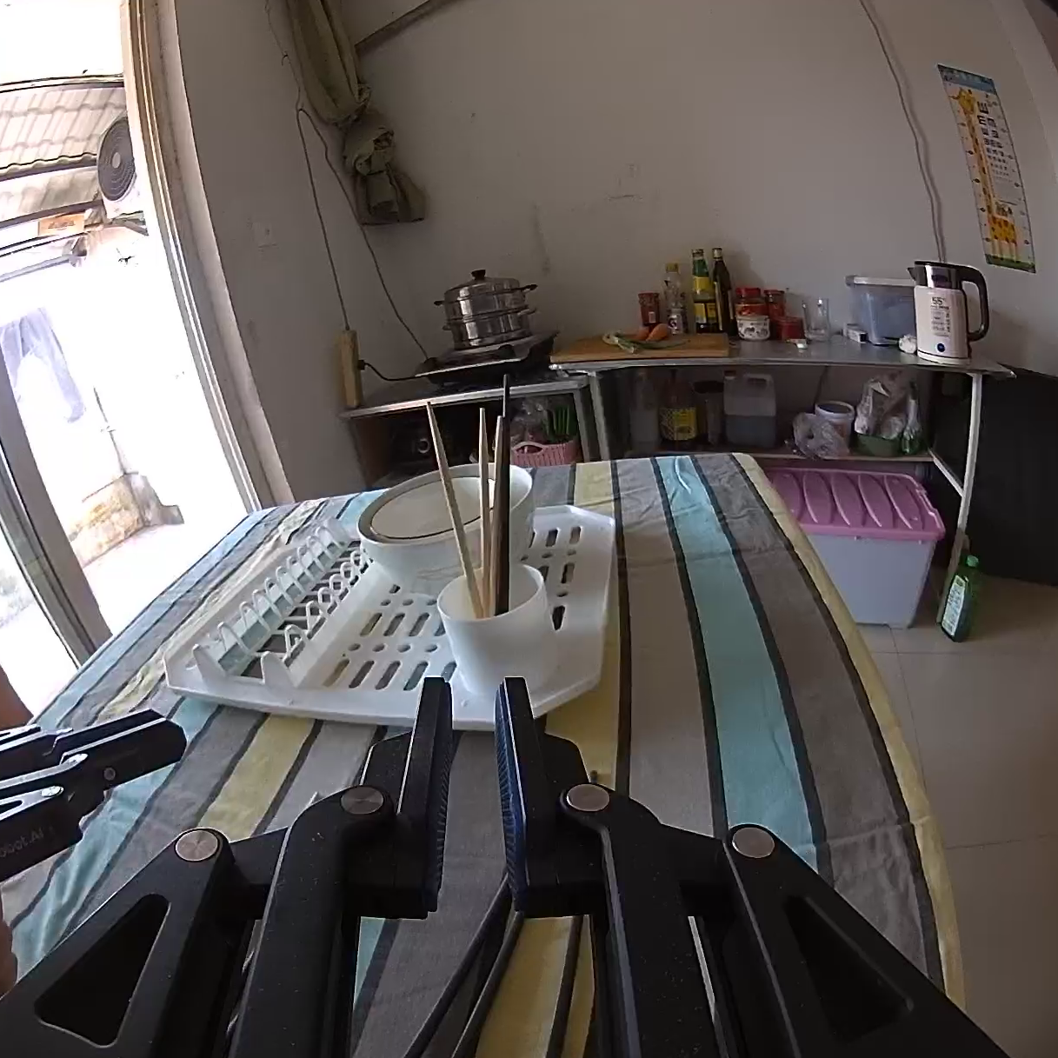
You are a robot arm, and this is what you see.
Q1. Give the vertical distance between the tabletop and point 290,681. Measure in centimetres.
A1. ~1.6 centimeters

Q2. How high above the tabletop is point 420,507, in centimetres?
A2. ~6.1 centimeters

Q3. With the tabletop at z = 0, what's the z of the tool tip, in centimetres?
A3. ~14.9 centimeters

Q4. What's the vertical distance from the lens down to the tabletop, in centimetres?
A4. ~24.2 centimeters

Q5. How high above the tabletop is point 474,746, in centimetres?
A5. ~0.0 centimeters

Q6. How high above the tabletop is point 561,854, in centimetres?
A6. ~16.8 centimeters

